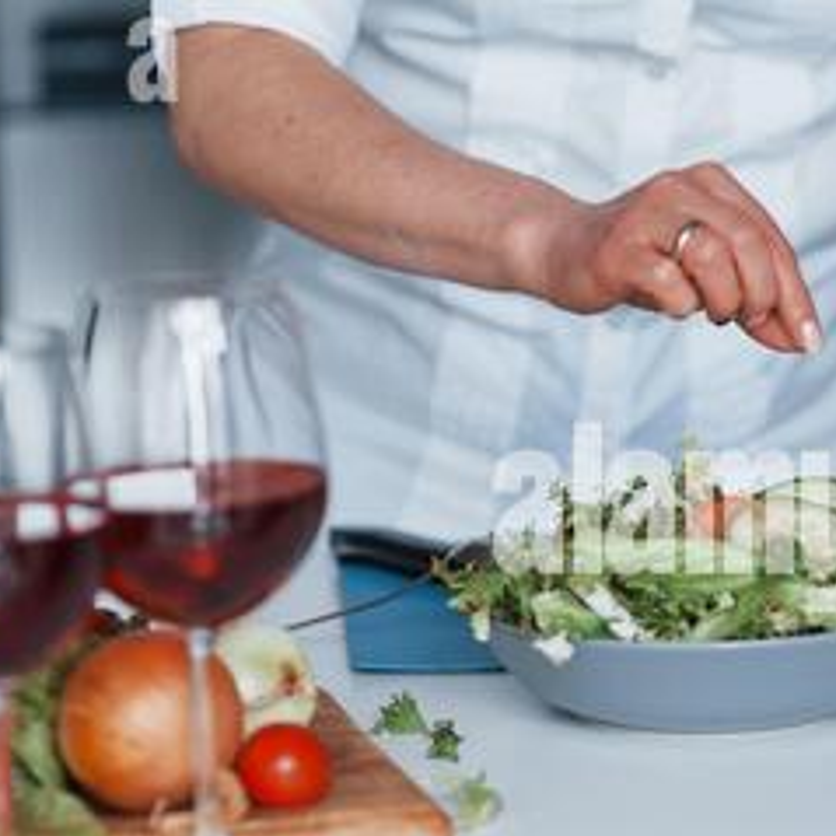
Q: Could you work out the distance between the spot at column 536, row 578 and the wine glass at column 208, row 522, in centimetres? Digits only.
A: 30
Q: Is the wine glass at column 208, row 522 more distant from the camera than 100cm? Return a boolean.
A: true
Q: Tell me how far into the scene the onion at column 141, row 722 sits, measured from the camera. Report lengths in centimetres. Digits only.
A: 146
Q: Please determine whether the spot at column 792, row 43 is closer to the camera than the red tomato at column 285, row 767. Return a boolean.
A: false
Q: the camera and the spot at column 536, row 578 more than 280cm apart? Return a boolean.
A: false
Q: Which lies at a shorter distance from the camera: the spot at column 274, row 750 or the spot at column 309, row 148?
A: spot at column 274, row 750
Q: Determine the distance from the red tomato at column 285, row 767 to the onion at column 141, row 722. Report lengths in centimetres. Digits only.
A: 6
